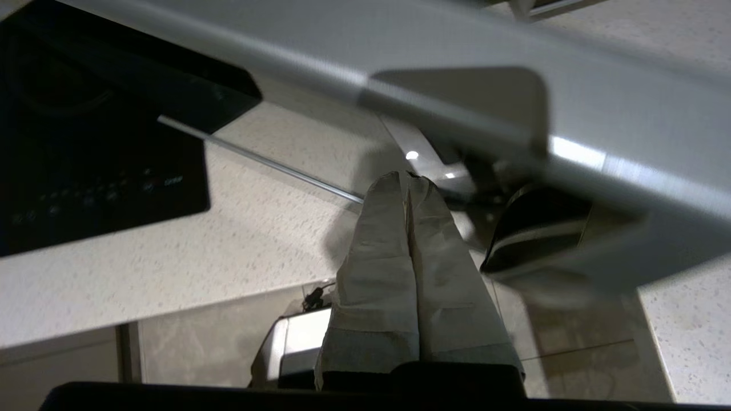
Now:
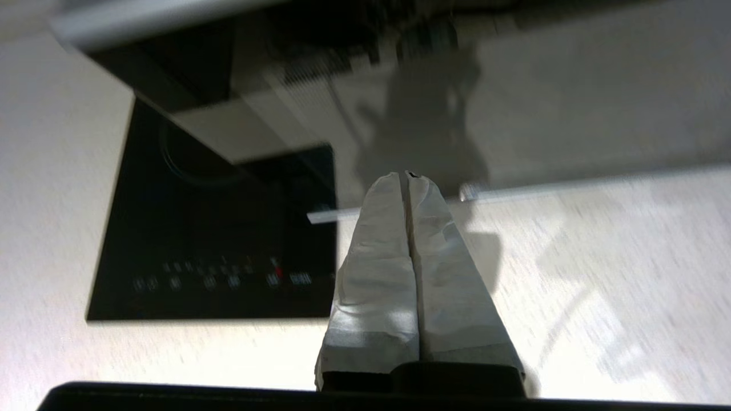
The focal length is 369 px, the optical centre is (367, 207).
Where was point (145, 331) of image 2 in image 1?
[32, 259]
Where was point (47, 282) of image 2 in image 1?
out of view
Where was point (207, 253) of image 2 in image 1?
[82, 176]
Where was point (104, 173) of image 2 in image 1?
out of view
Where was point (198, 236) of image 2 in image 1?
[70, 162]
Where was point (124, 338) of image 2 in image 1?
[11, 271]
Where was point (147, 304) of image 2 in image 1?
[29, 234]
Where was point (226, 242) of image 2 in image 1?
[99, 162]
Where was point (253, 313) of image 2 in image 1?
[136, 220]
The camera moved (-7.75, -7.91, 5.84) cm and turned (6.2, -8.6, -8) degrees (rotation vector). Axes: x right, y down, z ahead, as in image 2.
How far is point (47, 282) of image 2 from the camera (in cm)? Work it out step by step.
Same point in image 1: out of view, so can't triangulate
Estimated depth ≈ 45.3 cm
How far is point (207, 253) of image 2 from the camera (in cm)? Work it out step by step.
Same point in image 1: (82, 176)
Lens distortion: small
With the camera's turn undone = (82, 176) rotated by (-6.2, 8.6, 8) degrees = (167, 185)
Disparity in y = 185 − 253 = -68 px
Pixels from centre = 185 − 207 = -22 px
Depth = (focal length × move down − pixels from centre × move ahead) / disparity = (369 × (-7.91) − (-22) × 5.84) / (-68) = (-2918.79 − (-128.48)) / (-68) = -2790.31 / (-68) = 41.0 cm
